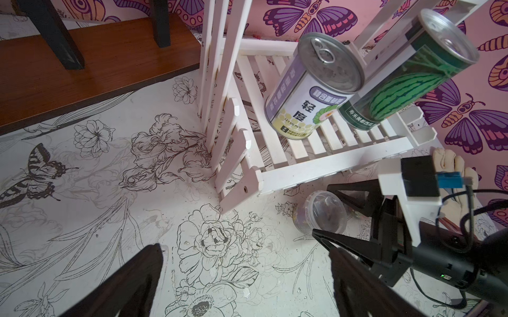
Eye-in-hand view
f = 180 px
What side-to-side motion aligns the claw with the watermelon-printed can at column 440, row 50 (cm)? Reply in plain English.
=> Probably 18.5 centimeters right.
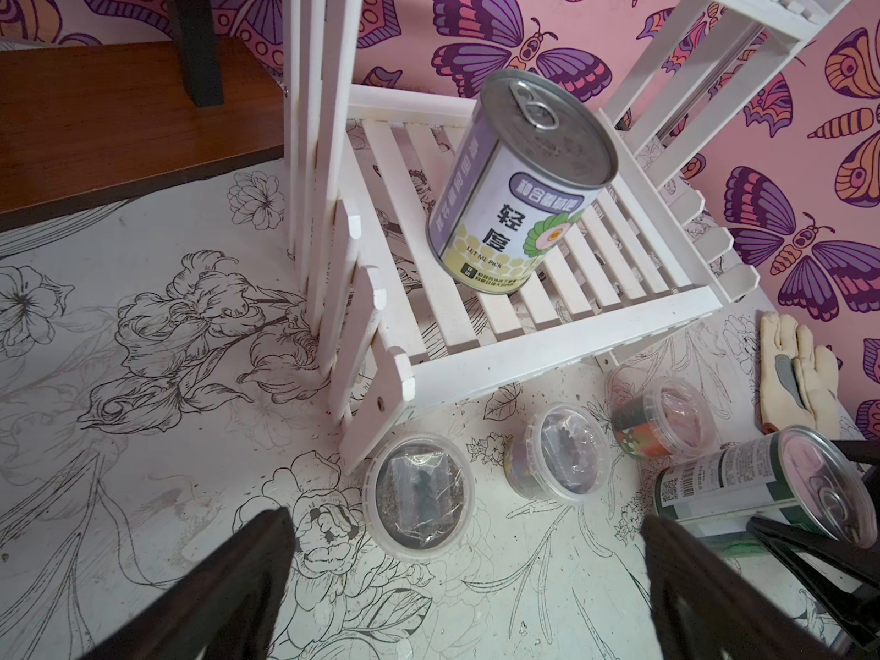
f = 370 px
What side-to-side motion aligns the claw with the can at column 534, row 168 (cm)? Reply in plain English.
=> Probably 2.8 centimeters right.
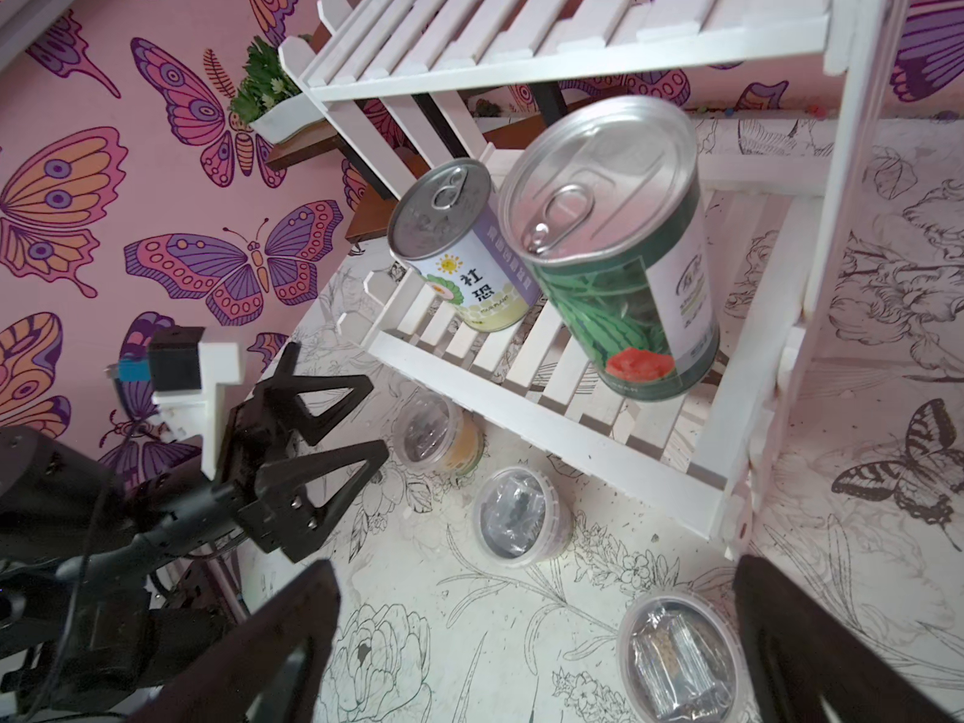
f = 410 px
What side-to-side motion aligns the claw with the green-banded can at column 599, row 198 (cm)? Reply in plain English.
=> Probably 2.1 centimeters right.
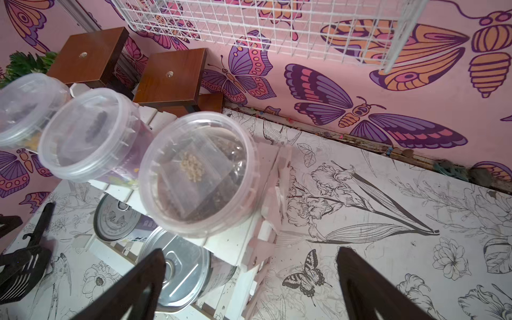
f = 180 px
What side-to-side motion aligns the claw with the can at column 198, row 272 (cm)? Reply in plain English.
=> Probably 5.0 centimeters left.
